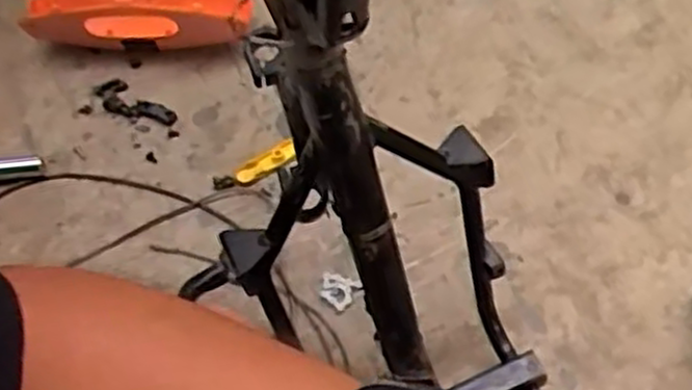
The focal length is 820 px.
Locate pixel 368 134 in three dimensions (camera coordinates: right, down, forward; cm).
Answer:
(1.7, -4.6, 62.3)

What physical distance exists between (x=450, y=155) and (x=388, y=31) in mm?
426

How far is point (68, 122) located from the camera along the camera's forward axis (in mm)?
1005

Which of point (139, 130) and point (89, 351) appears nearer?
point (89, 351)

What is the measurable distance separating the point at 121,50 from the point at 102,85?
2.15 inches

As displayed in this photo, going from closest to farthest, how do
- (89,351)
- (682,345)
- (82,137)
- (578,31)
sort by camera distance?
1. (89,351)
2. (682,345)
3. (82,137)
4. (578,31)

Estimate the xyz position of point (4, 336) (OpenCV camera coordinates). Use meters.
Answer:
(-0.131, 0.054, 0.312)

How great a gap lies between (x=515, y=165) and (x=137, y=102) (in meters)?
0.476

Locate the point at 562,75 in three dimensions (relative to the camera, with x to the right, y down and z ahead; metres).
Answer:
(0.281, -0.155, 1.064)

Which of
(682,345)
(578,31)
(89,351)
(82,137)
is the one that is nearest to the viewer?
(89,351)

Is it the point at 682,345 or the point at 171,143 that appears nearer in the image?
the point at 682,345

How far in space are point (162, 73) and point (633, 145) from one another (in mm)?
598

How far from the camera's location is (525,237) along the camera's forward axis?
956 mm

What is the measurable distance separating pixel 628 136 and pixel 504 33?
0.690 feet

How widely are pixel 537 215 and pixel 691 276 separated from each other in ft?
0.593

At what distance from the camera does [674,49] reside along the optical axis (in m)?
1.104

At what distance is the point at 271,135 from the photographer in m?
1.019

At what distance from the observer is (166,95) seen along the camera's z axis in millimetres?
1019

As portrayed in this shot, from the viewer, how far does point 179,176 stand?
98.4 centimetres

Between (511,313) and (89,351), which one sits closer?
(89,351)

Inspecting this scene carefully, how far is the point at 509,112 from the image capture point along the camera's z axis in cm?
104.5

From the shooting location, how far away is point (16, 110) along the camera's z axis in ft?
3.277

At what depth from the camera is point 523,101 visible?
1.050 meters
